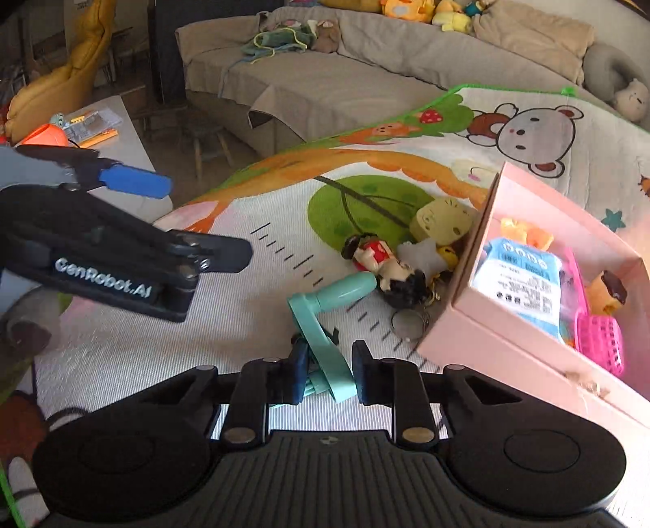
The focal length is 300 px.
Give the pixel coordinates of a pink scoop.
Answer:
(601, 341)

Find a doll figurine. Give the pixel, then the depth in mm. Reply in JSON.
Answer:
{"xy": [386, 264], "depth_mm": 194}

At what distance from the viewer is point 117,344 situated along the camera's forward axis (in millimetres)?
157

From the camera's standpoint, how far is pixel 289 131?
3.097 ft

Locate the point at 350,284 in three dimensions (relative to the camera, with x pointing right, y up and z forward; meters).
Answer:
(0.013, -0.006, 0.180)

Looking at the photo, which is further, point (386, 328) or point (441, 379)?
point (386, 328)

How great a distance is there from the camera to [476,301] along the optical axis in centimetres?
13.1

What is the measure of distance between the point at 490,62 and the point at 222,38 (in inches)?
61.39

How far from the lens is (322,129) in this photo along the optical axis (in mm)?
789

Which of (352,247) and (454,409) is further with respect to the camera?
(352,247)

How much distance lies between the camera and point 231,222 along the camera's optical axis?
0.244 meters

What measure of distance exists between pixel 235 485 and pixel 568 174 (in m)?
0.592

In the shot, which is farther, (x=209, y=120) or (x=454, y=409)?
(x=209, y=120)

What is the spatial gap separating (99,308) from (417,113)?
721mm

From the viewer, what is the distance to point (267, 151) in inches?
44.52

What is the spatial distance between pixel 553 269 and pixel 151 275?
0.234m

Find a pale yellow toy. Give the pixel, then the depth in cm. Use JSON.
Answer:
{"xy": [443, 219], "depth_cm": 23.3}

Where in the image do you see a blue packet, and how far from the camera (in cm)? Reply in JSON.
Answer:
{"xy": [524, 284], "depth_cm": 16.5}

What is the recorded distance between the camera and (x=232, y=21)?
54.13 inches

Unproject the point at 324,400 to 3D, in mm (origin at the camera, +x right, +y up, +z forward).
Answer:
(-3, -70, 158)

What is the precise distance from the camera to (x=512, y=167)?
0.238m

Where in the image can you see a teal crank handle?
(325, 309)

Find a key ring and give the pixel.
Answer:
(408, 323)
